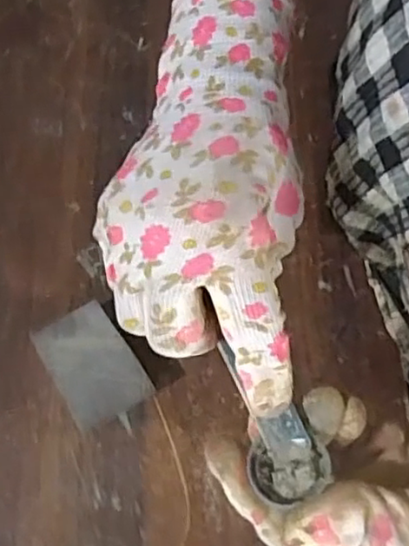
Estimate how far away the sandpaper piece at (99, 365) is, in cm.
40.3
